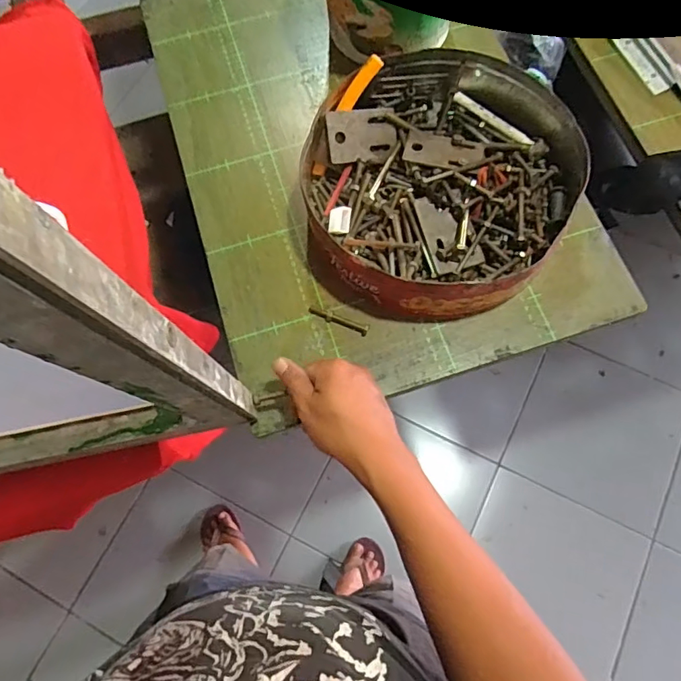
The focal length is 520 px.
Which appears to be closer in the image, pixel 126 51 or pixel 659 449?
pixel 126 51

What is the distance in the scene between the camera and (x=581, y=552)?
4.098 ft

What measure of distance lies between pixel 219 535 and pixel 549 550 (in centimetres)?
80.7

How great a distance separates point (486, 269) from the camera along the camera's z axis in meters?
0.51

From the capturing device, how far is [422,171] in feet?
1.70

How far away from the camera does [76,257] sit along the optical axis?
0.552 ft

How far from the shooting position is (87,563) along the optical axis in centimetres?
129.7

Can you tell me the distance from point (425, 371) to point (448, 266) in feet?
0.34

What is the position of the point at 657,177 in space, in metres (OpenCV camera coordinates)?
(0.341, -0.176, 0.560)

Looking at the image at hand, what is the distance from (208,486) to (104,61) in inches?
38.99

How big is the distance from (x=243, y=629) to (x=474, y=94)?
1.782 feet

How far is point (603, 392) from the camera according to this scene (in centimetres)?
139.3

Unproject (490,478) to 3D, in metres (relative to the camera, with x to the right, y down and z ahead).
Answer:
(0.382, 0.353, 1.326)

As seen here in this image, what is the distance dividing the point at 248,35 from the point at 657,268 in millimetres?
1222

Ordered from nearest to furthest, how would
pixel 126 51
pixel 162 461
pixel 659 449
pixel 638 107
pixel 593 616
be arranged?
pixel 162 461, pixel 638 107, pixel 126 51, pixel 593 616, pixel 659 449

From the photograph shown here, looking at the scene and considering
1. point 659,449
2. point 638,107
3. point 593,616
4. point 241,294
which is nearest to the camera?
point 241,294

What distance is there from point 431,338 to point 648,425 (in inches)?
44.22

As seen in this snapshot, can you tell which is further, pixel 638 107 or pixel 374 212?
pixel 638 107

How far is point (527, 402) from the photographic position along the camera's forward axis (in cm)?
143.9

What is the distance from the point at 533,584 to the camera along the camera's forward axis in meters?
1.26

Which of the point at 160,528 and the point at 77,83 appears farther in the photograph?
the point at 160,528

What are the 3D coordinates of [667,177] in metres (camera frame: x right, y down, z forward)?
(0.346, -0.173, 0.549)

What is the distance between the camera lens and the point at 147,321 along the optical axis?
0.23 metres
